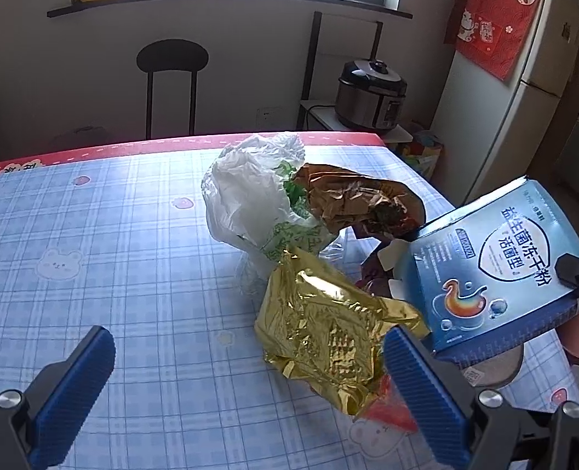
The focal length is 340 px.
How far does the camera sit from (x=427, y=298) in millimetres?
262

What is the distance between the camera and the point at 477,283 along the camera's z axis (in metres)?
0.238

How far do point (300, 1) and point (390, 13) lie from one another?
48.8cm

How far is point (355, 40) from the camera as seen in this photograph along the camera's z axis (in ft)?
4.532

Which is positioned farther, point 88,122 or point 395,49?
point 395,49

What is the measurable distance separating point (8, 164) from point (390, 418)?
0.725 metres

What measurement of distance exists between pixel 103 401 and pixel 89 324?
0.294ft

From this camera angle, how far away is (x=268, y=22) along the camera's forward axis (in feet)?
3.845

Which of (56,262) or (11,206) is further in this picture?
(11,206)

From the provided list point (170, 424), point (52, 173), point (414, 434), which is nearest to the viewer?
point (170, 424)

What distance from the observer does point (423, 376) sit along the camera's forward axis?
87 mm

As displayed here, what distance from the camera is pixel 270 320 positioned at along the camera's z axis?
0.932 ft

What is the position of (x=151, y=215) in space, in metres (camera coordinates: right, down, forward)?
(-0.186, -0.027, 0.430)

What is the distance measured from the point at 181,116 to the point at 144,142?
86.6cm

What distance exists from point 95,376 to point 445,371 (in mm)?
107

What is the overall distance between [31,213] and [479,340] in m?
0.563

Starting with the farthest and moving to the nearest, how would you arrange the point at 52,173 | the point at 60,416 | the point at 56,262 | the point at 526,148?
the point at 526,148 > the point at 52,173 > the point at 56,262 > the point at 60,416

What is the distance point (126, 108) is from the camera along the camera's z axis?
1.178 m

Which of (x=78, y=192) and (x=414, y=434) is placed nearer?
(x=414, y=434)

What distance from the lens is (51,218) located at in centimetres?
39.5

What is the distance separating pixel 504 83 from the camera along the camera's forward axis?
4.063 ft

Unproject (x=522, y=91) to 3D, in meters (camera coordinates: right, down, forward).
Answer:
(1.081, -0.640, 1.158)

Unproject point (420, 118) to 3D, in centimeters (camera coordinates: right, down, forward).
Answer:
(82.4, -71.0, 188.9)
